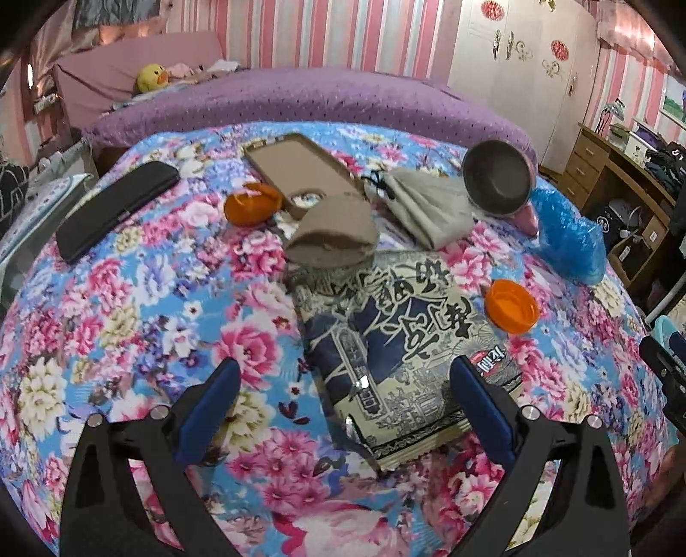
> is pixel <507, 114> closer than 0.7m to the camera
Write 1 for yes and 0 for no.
0
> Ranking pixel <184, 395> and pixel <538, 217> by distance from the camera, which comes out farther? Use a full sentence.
Between pixel <184, 395> and pixel <538, 217>, the greater distance from the camera belongs to pixel <538, 217>.
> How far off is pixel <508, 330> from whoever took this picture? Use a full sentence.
Pixel <508, 330> lies at roughly 0.14m from the camera.
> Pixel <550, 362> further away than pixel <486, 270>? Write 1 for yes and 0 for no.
0
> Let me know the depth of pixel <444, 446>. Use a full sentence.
Pixel <444, 446> has a depth from the camera of 0.10m.
